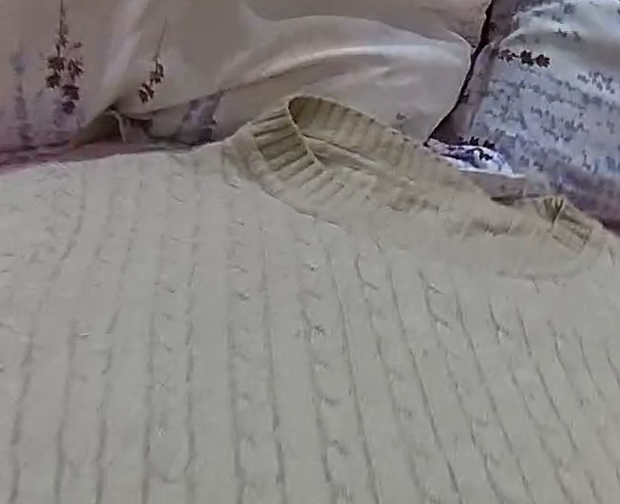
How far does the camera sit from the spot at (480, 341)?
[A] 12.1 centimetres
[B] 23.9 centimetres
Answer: B
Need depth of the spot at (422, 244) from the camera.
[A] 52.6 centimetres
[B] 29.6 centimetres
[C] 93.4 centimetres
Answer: B
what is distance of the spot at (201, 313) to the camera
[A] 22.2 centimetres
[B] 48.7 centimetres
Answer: A
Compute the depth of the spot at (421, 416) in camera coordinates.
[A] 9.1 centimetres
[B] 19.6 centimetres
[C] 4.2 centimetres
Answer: B
